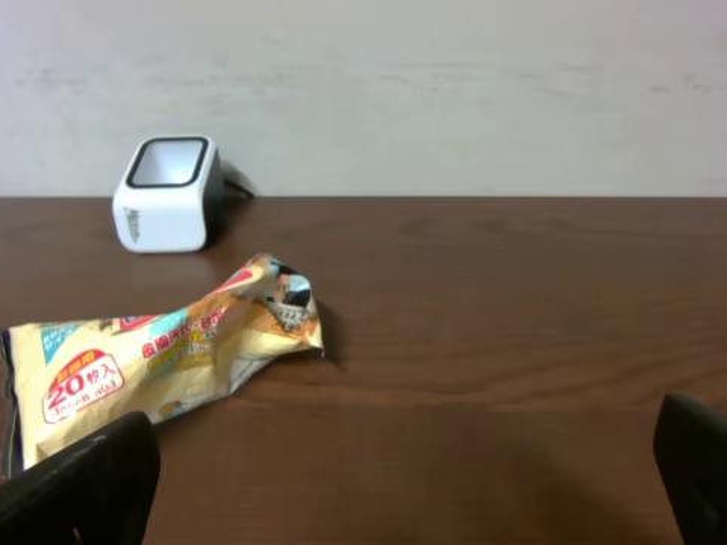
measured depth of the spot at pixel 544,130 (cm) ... 55
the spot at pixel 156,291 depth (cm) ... 45
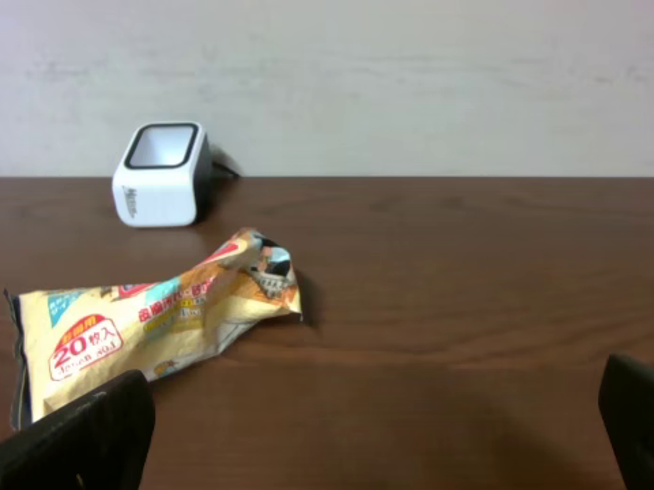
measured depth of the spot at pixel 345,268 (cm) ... 42
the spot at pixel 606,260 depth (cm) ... 40
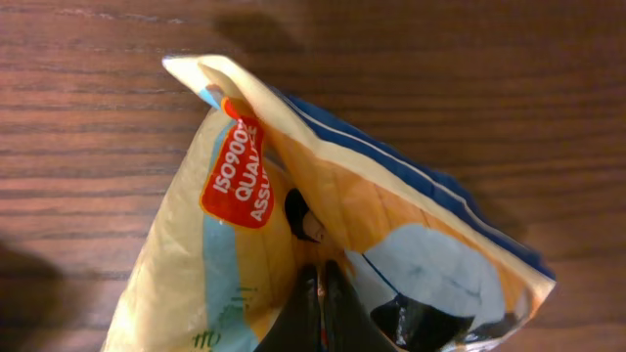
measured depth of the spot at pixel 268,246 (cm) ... 8
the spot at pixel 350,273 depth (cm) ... 9
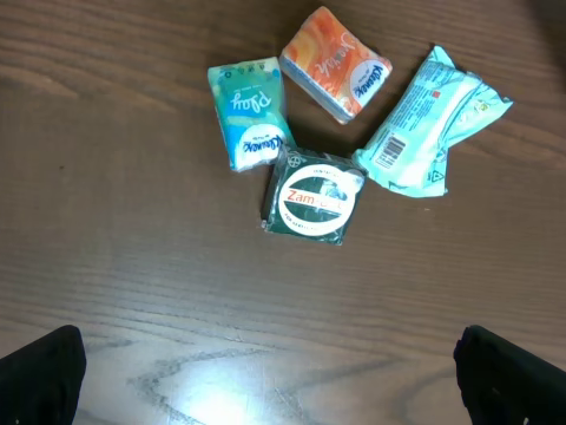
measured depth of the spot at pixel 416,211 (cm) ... 33
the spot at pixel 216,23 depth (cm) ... 30
